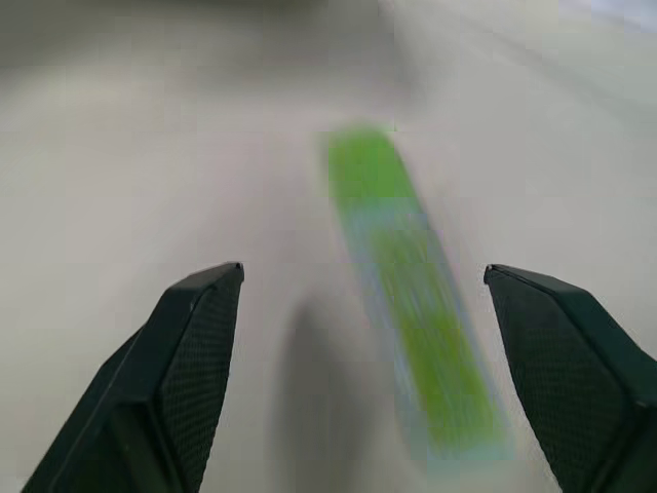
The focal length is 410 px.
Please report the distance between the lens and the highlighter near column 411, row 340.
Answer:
It's about 12.1 centimeters away.
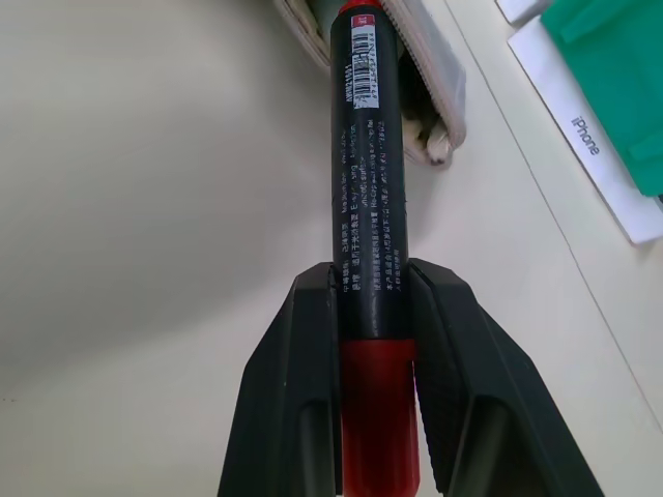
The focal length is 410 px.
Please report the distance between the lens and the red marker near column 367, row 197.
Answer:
It's about 9.2 centimeters away.
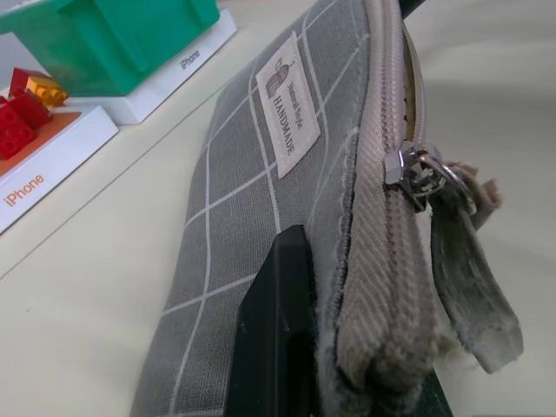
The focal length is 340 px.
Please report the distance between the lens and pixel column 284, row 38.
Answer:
It's about 14.2 centimeters away.
